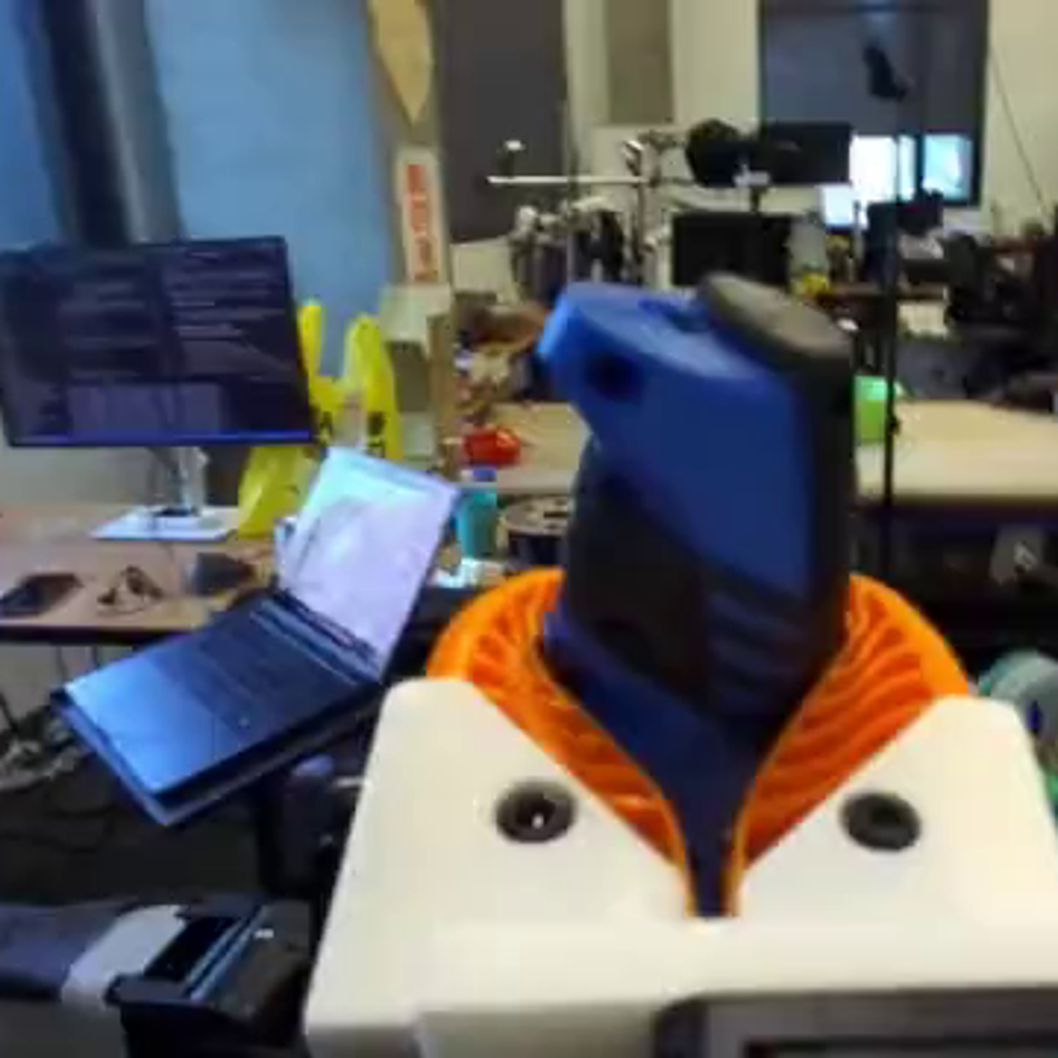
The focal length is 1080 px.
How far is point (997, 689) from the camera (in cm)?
118.8
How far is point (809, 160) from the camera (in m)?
5.971
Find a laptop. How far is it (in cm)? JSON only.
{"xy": [245, 692], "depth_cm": 113.1}
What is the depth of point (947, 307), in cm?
769.7
